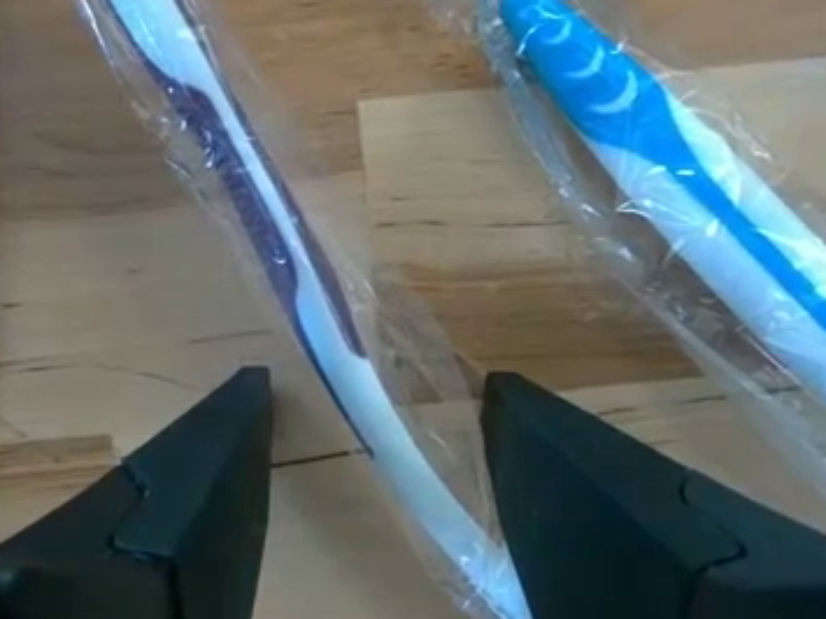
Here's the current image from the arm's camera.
[request] In the image seen by the wrist camera, must the arm shift upward or downward to aim at the blue toothbrush seen at 738,236? Use a full sentence.
[reply] To face the blue toothbrush seen at 738,236 head-on, the arm should shift in its camera frame up.
[request] lateral offset of the blue toothbrush seen at 738,236 from the gripper fingers? Use a full sentence.
[reply] Relative to the jaws, the side-to-side position of the blue toothbrush seen at 738,236 is 4.6 centimeters right.
